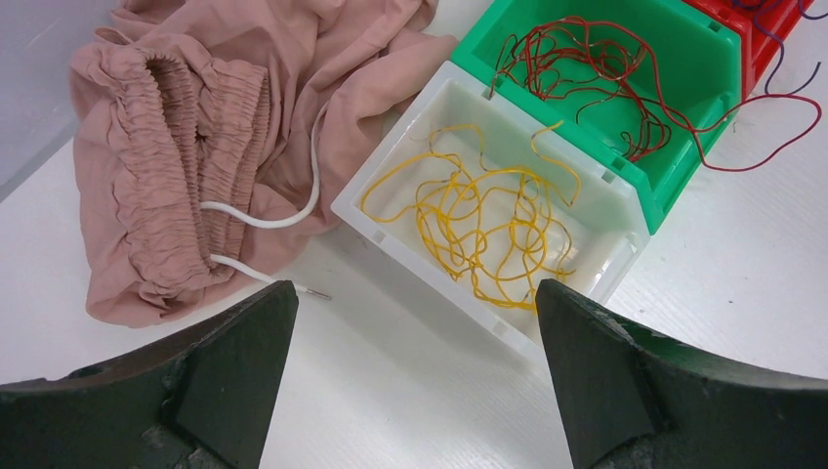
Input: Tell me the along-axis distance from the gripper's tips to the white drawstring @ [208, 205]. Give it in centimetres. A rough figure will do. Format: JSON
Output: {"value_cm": 11}
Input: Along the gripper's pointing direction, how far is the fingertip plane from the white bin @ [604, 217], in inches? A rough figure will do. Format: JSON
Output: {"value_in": 4}
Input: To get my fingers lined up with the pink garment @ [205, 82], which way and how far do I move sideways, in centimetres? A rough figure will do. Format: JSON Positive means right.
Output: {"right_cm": -14}
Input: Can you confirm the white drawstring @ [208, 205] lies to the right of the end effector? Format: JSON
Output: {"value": false}
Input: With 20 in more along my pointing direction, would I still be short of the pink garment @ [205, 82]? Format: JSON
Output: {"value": false}
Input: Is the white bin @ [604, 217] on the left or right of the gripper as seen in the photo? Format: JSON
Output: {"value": "right"}
